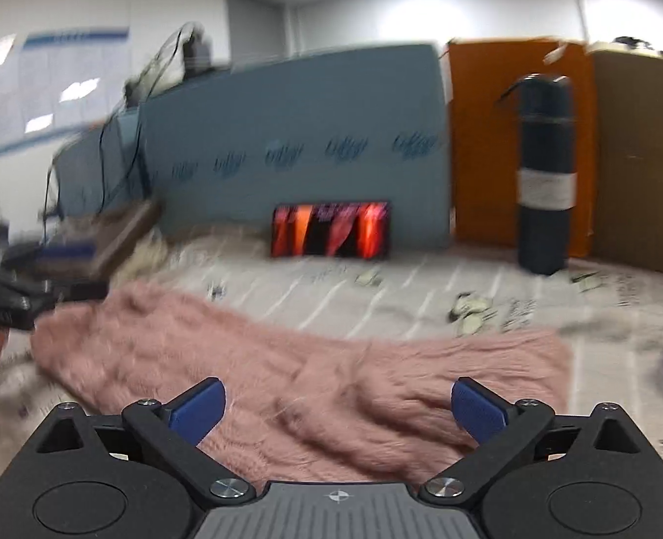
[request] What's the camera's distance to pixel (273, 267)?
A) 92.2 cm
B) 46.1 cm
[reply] B) 46.1 cm
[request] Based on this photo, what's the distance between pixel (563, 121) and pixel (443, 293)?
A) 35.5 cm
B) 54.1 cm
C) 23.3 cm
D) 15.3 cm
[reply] C) 23.3 cm
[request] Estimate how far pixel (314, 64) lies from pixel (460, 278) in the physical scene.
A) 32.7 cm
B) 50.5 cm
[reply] A) 32.7 cm
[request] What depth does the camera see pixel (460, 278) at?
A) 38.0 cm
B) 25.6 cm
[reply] A) 38.0 cm
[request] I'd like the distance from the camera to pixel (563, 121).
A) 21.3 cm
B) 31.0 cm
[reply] B) 31.0 cm
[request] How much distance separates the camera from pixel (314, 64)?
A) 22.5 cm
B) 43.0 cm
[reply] B) 43.0 cm
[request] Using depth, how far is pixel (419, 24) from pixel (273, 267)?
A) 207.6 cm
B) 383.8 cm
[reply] B) 383.8 cm
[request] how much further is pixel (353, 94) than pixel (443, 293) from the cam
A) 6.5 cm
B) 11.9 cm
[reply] B) 11.9 cm
